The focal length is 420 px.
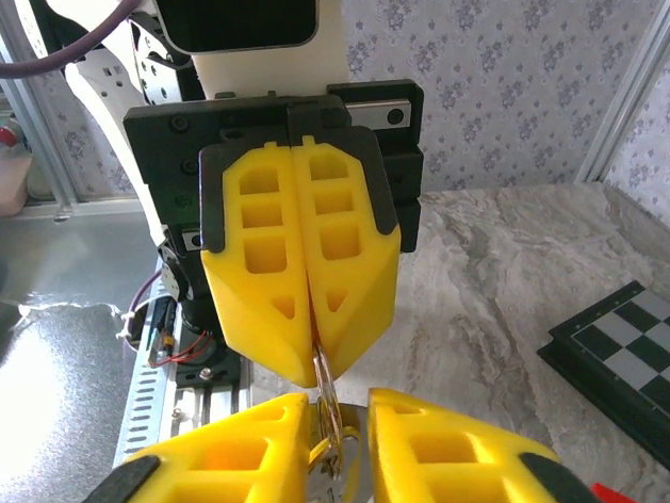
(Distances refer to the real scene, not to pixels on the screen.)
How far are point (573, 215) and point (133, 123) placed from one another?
0.783 m

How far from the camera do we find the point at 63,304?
54.0 cm

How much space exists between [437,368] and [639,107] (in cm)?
67.6

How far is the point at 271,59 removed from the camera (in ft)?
0.471

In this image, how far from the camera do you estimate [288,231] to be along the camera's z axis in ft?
0.348

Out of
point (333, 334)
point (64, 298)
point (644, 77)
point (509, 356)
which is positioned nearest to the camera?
point (333, 334)

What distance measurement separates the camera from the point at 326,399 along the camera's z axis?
0.098 meters

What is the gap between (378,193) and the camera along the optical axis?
4.48 inches

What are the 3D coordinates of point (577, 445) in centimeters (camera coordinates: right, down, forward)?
(24.8, 19.9, 42.0)

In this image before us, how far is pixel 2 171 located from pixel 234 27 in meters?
0.835

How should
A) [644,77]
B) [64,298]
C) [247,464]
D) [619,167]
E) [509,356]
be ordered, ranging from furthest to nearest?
[619,167], [644,77], [64,298], [509,356], [247,464]

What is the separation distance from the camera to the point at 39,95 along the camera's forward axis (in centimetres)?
61.8

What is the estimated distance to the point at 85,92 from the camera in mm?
405

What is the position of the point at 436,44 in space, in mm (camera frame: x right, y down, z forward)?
(163, -334, 666)

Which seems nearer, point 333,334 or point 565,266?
point 333,334

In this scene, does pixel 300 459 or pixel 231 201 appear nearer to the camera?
pixel 300 459

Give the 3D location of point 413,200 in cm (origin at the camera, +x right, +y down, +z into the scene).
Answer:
(3.2, -2.0, 16.7)

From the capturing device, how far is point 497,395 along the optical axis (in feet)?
1.512

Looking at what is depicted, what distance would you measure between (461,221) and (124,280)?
0.537 meters

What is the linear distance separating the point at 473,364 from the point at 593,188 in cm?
54.5

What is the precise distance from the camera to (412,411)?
0.079m

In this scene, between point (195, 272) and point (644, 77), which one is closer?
point (195, 272)

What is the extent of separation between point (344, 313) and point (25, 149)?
3.113 feet
